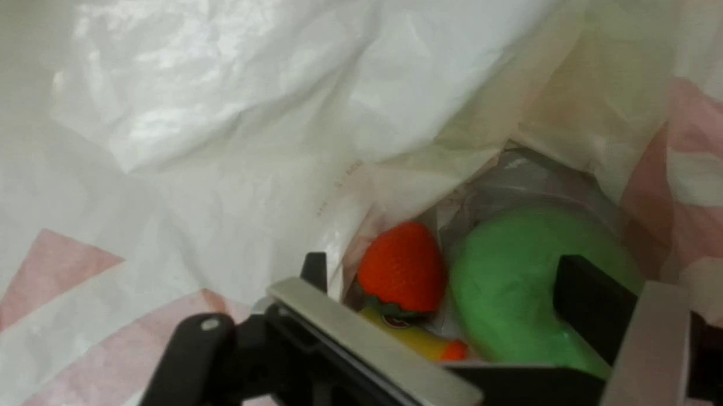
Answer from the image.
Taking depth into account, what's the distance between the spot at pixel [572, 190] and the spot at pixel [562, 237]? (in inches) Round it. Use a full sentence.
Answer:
As the crow flies, the spot at pixel [572, 190] to the spot at pixel [562, 237] is 2 inches.
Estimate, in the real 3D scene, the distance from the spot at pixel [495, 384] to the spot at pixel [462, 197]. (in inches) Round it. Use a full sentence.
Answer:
The actual distance between the spot at pixel [495, 384] and the spot at pixel [462, 197] is close to 6 inches.
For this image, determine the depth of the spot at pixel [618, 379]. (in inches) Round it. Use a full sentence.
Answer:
From the viewpoint of this photo, the spot at pixel [618, 379] is 3 inches away.
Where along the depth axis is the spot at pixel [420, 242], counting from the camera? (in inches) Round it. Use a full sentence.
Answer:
The distance from the camera to the spot at pixel [420, 242] is 9 inches.
